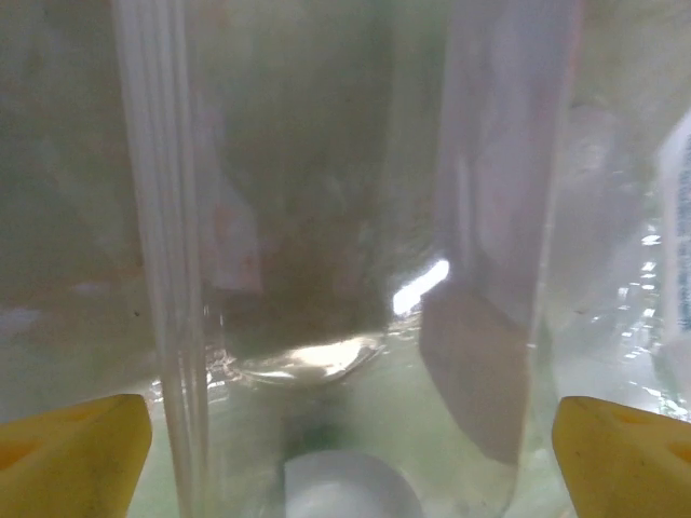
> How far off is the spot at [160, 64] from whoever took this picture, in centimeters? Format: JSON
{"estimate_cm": 9}
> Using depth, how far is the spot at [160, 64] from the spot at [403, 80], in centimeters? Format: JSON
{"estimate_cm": 6}
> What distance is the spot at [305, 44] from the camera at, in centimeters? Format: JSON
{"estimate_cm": 10}
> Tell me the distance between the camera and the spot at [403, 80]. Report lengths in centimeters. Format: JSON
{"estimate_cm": 11}
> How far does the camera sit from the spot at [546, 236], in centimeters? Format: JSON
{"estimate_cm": 13}
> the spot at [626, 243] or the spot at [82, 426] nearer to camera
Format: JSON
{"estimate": "spot at [82, 426]"}
